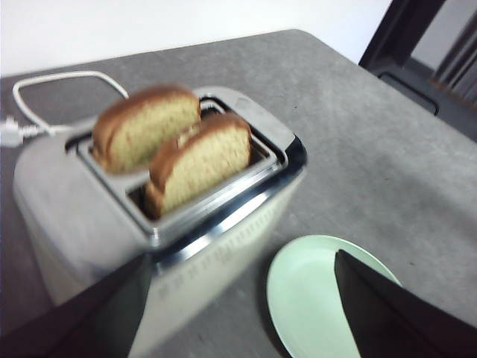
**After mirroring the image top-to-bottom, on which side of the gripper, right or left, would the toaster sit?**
Left

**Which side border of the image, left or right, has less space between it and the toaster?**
Left

